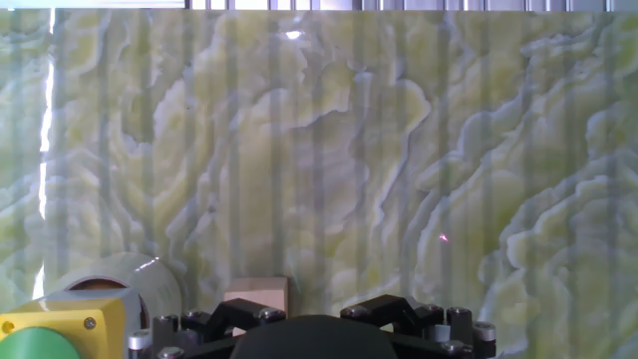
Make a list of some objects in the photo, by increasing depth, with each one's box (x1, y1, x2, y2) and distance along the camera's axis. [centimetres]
wooden block: [224, 277, 288, 336], 37.8 cm
white tape roll: [55, 252, 183, 323], 39.0 cm

